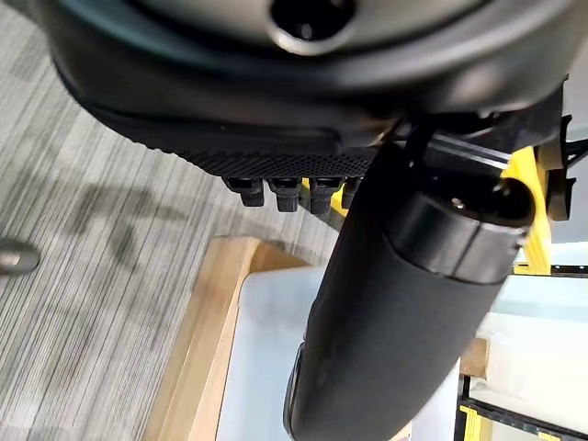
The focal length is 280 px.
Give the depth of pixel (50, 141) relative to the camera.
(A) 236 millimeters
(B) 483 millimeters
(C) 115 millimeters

B

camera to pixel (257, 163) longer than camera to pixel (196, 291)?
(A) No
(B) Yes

A

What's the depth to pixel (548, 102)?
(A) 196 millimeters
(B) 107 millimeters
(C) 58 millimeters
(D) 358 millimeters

C

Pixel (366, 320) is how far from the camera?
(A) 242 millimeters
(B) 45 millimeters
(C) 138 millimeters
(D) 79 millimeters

D

